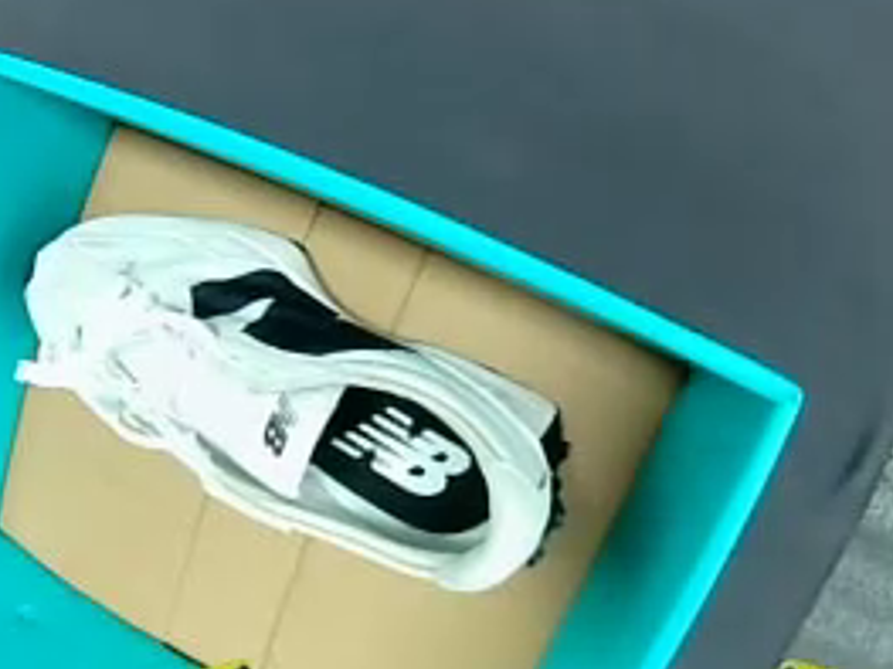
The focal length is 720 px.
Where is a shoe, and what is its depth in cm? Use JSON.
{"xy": [198, 334], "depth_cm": 26.7}
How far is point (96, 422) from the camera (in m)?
0.372
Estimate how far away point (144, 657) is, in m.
0.366
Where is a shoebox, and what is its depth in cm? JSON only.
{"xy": [39, 558], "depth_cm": 38.3}
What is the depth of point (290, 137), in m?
0.352
